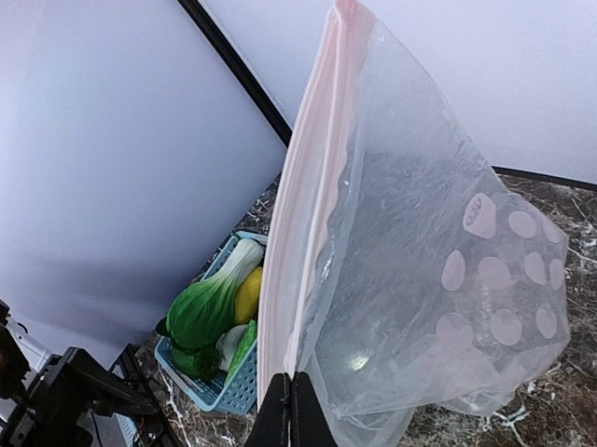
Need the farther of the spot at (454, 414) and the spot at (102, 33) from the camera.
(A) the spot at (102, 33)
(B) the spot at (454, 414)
(A) the spot at (102, 33)
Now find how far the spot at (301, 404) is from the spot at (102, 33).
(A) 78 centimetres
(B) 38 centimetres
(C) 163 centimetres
(A) 78 centimetres
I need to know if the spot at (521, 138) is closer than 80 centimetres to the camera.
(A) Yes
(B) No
(A) Yes
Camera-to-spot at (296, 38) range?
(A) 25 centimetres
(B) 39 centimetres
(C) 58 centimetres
(C) 58 centimetres
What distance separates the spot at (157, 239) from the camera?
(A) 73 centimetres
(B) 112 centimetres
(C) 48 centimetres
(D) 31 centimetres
(A) 73 centimetres
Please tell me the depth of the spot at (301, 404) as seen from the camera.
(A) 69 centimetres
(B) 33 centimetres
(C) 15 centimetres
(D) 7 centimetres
(D) 7 centimetres
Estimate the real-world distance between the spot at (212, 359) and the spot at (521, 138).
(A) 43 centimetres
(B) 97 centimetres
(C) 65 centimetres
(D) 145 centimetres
(C) 65 centimetres
